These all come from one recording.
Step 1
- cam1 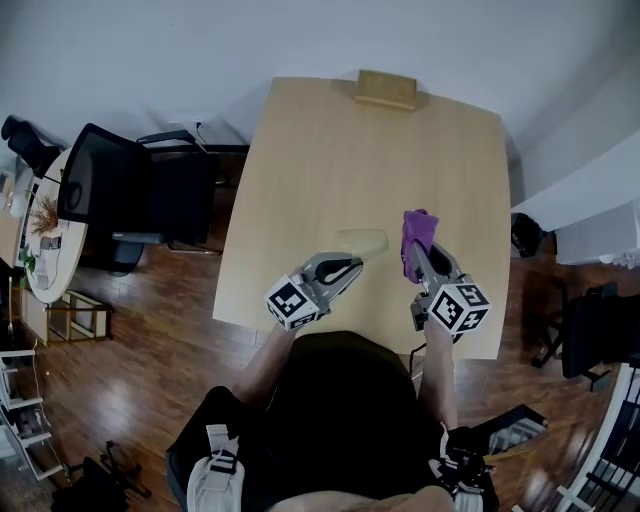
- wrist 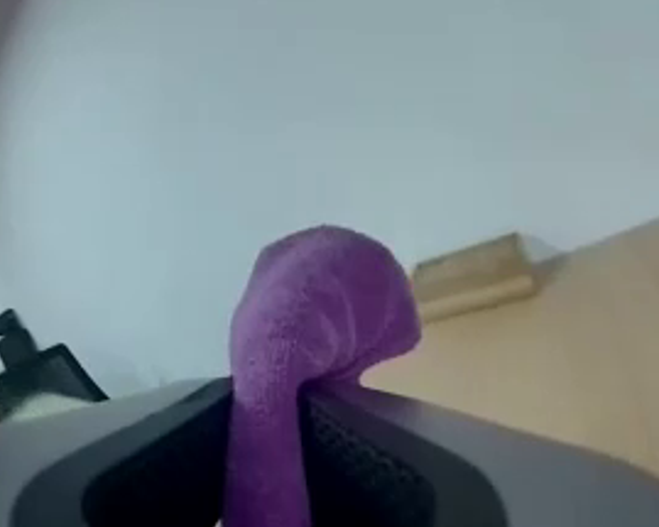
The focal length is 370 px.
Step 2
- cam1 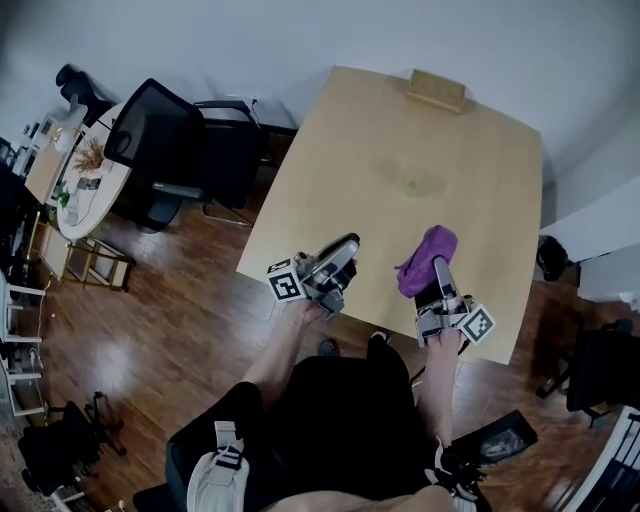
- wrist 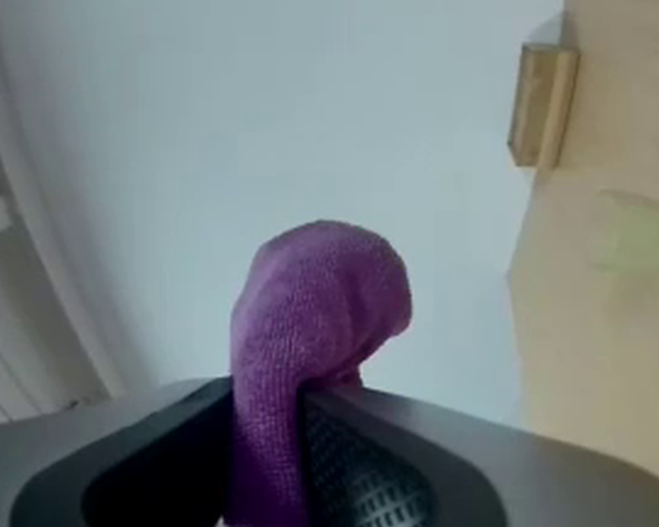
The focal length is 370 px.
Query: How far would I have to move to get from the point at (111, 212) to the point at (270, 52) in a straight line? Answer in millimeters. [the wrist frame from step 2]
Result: About 792 millimetres, straight-line.
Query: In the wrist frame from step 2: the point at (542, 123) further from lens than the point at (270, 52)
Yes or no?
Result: no
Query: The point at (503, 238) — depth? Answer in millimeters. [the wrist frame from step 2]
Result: The point at (503, 238) sits about 860 millimetres away.
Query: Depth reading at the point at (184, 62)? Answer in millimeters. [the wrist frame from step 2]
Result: The point at (184, 62) sits about 757 millimetres away.
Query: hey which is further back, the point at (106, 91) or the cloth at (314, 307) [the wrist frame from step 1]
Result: Probably the point at (106, 91).
